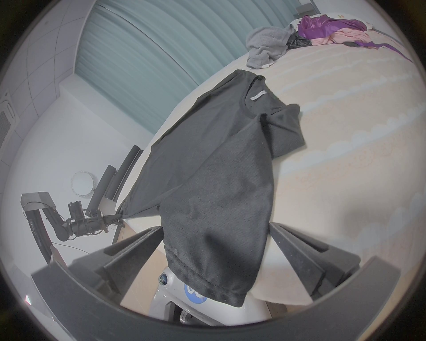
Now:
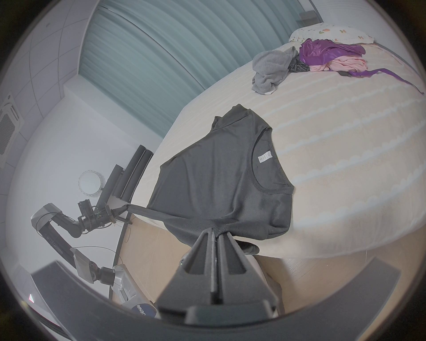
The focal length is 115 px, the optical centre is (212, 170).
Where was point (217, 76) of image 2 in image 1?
[213, 72]
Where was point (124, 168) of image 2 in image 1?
[117, 169]
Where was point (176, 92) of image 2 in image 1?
[171, 89]
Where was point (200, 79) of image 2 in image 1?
[196, 76]
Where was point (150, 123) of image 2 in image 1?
[145, 122]
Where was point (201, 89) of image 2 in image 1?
[196, 85]
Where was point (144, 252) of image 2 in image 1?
hidden
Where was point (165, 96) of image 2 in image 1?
[159, 94]
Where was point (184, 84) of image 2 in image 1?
[179, 81]
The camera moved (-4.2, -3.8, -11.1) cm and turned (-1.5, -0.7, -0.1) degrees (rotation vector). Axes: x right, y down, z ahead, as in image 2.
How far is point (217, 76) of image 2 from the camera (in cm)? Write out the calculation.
Match in image 1: (213, 72)
Lens distortion: too large to triangulate
Depth by eye ≈ 127.6 cm
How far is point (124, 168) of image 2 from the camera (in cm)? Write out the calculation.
Match in image 1: (117, 169)
Lens distortion: too large to triangulate
Depth by eye ≈ 201.3 cm
